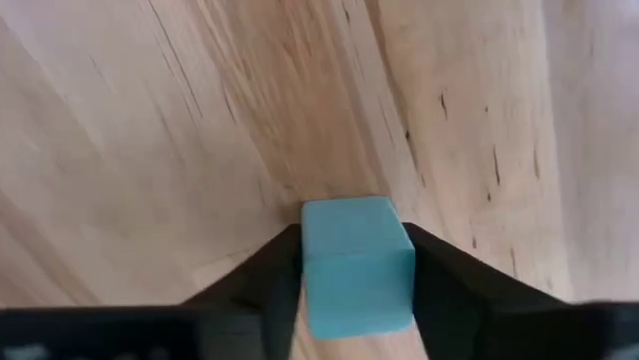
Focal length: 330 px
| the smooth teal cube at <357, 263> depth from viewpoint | 0.085 m |
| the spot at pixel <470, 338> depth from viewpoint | 0.062 m |
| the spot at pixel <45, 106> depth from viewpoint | 0.097 m |
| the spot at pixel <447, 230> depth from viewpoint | 0.122 m |
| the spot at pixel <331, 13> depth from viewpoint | 0.092 m |
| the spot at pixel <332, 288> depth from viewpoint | 0.087 m |
